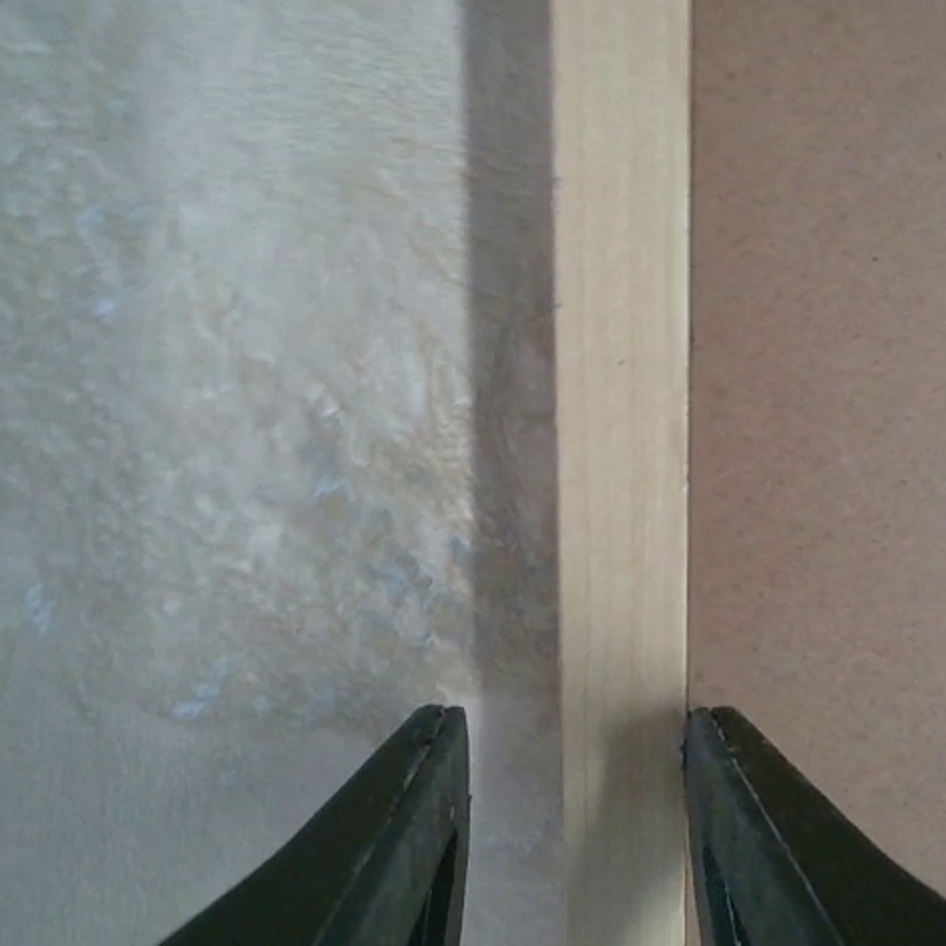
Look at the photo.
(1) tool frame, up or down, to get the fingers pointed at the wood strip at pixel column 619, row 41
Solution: Up
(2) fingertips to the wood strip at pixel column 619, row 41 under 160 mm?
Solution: Yes
